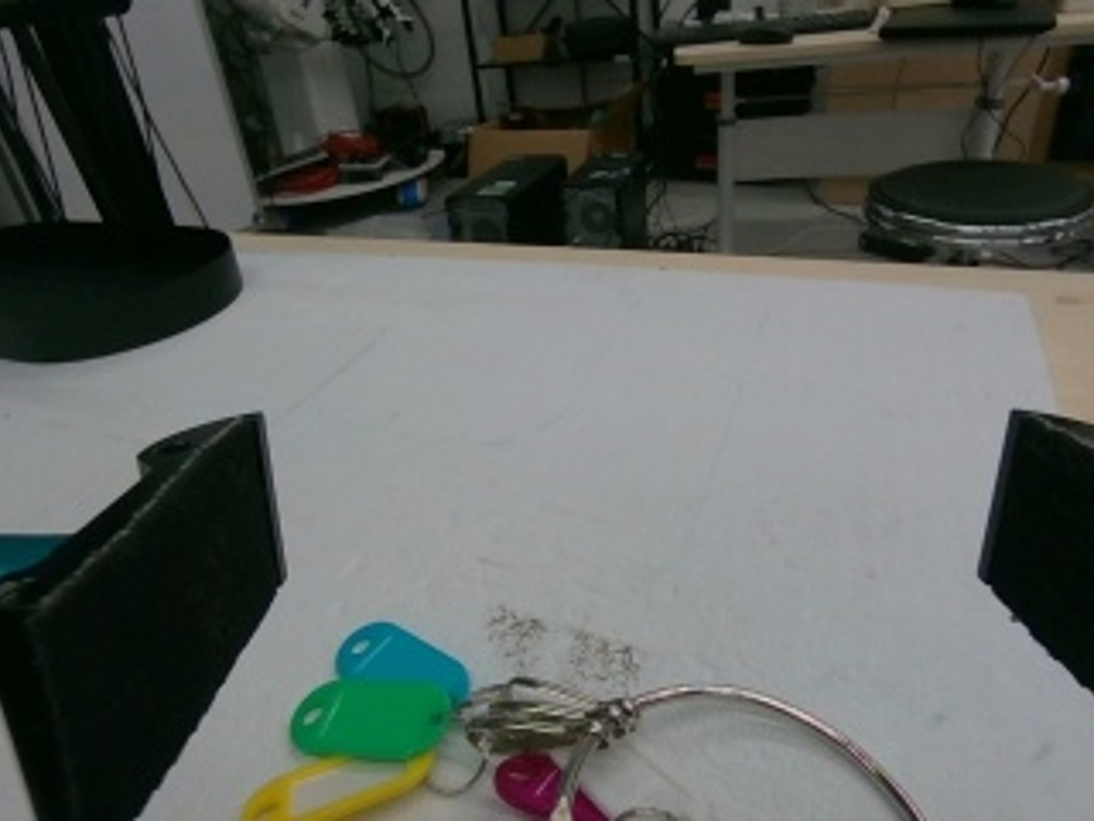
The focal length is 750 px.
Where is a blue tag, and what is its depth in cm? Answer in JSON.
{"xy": [388, 655], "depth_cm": 21.9}
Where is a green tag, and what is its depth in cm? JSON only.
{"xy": [367, 720], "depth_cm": 19.7}
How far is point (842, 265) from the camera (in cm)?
42.8
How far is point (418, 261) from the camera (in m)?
0.519
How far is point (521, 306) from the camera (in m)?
0.434
